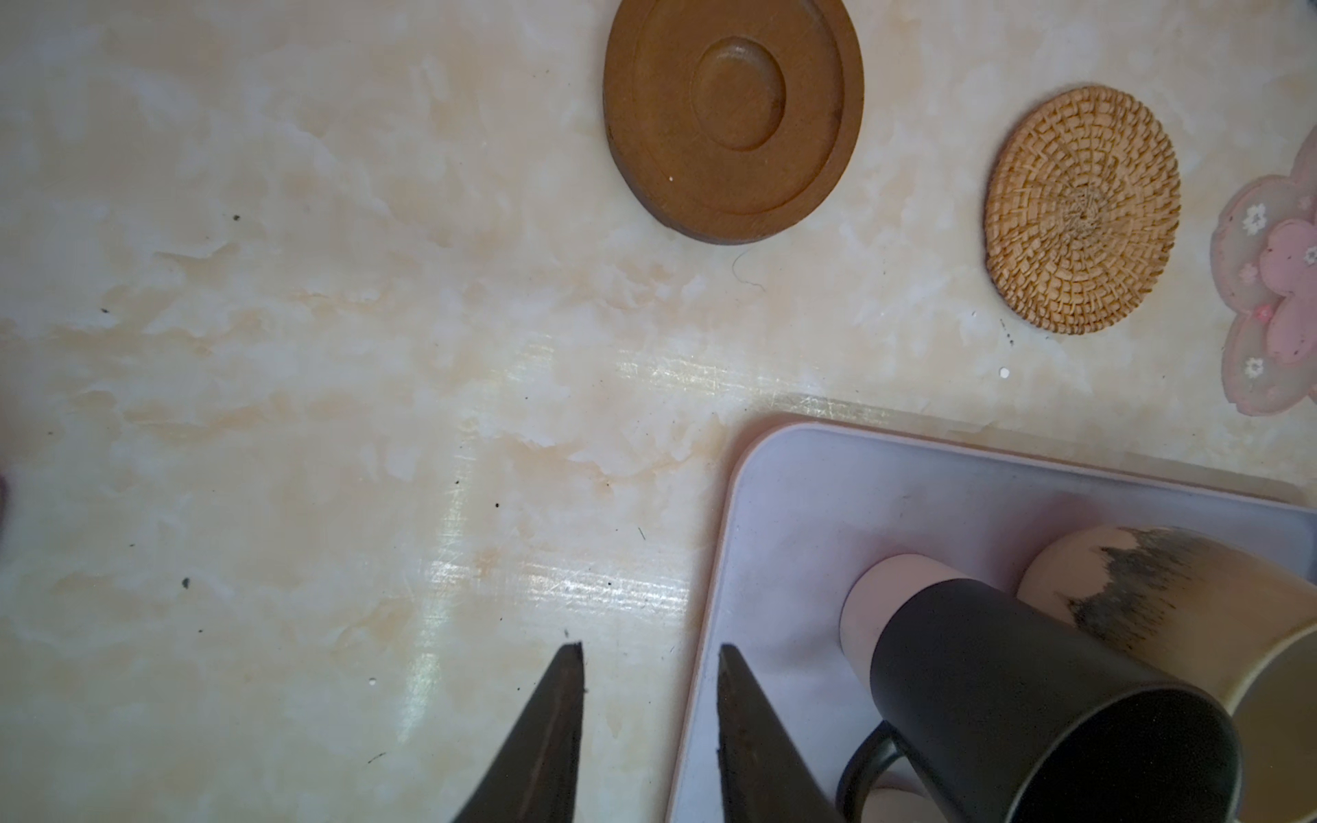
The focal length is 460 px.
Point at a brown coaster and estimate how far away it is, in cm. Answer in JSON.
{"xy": [734, 81], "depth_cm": 19.2}
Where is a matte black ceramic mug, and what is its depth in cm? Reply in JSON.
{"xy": [1040, 730], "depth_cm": 13.6}
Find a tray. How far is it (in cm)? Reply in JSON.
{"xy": [839, 498], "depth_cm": 22.6}
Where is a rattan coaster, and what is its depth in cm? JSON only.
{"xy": [1081, 215], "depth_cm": 22.4}
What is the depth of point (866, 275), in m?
0.22
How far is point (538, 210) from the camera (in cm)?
19.2
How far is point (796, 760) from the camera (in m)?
0.06
